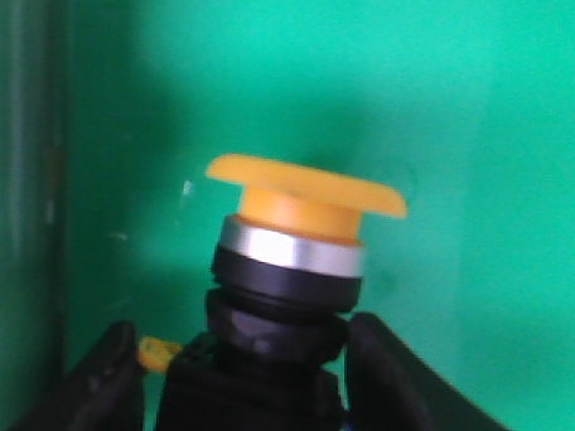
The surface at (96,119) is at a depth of 6.3 in.
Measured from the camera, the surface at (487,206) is 7.6 in away.
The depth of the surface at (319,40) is 6.9 in.
